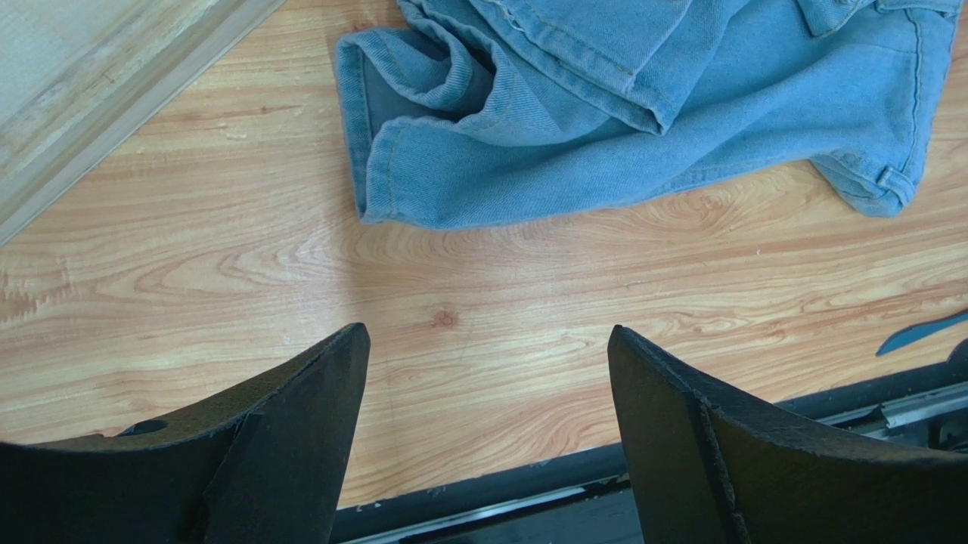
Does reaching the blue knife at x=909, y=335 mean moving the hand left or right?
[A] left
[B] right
[B]

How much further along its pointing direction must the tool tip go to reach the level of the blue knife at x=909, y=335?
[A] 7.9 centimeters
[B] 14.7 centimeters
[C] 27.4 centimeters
[B]

